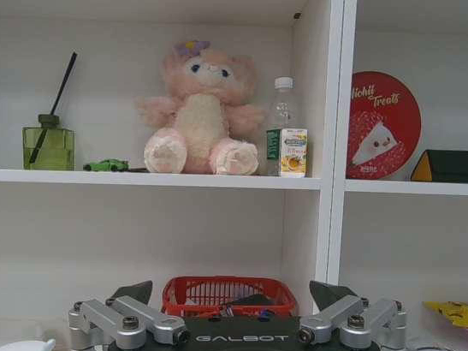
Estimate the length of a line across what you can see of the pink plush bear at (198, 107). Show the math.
True size ≈ 22.9 cm
Edge pixels: (138, 106), (259, 109)
Size in the image = √((259 − 138)² + (109 − 106)²) = 121 px
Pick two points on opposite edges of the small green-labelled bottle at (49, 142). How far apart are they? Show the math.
True size ≈ 10.0 cm
Edge pixels: (23, 142), (74, 142)
Size in the image = 74 − 23 = 51 px
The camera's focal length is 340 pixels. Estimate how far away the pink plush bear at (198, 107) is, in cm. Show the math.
Distance = focal length × true size ÷ size in the image = 340 × 22.9 ÷ 121 = 64.3 cm
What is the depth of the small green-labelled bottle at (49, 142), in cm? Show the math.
Distance = focal length × true size ÷ size in the image = 340 × 10.0 ÷ 51 = 66.7 cm
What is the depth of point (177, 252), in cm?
76.8
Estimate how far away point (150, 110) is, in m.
0.628
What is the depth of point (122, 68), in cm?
72.2
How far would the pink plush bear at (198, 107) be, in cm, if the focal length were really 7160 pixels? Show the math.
Distance = focal length × true size ÷ size in the image = 7160 × 22.9 ÷ 121 = 1355.1 cm
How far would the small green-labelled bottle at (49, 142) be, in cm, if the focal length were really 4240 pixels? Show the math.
Distance = focal length × true size ÷ size in the image = 4240 × 10.0 ÷ 51 = 831.4 cm
